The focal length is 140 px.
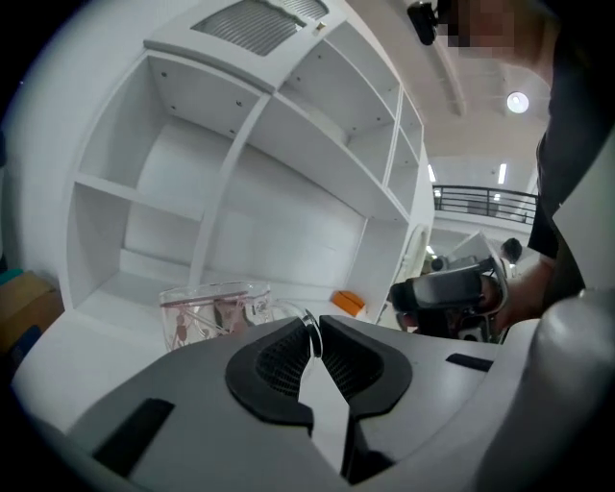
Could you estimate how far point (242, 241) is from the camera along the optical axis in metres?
0.460

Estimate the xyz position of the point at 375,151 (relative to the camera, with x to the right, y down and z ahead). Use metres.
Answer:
(0.242, -0.358, 0.467)

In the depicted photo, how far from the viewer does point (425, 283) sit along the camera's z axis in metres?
0.090

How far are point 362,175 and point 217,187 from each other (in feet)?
1.221

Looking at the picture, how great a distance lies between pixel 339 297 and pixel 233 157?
69.5 cm

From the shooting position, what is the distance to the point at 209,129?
0.304 metres

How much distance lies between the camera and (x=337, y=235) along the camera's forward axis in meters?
0.694

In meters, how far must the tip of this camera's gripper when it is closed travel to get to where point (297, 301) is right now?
0.535

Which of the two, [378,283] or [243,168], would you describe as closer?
[243,168]

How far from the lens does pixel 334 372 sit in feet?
0.263

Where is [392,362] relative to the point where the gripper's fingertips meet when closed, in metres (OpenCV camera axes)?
(0.025, -0.006, -0.065)

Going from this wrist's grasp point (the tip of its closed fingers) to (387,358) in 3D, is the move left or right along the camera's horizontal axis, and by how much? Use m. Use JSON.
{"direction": "right", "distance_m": 0.024}

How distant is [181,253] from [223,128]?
38.3 cm

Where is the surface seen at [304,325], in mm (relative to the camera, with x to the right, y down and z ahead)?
(-5, 55, 94)

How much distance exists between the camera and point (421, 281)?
9.2cm

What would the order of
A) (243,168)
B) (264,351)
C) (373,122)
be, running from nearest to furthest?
(264,351), (243,168), (373,122)

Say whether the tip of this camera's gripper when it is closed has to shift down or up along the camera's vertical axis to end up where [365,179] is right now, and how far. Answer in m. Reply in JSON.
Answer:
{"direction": "up", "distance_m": 0.256}

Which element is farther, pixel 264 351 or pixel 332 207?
pixel 332 207

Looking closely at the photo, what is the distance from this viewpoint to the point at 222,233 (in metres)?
0.419

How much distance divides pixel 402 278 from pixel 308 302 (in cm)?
105.4

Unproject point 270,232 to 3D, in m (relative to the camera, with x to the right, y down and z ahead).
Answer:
(-0.146, -0.049, 0.508)

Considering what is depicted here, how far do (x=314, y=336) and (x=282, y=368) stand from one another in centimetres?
3.4

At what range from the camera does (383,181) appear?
423 millimetres

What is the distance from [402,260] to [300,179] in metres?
1.230

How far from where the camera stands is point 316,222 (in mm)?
610

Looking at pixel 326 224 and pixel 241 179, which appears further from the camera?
pixel 326 224

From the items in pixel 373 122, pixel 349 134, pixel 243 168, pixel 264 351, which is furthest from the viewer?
pixel 349 134
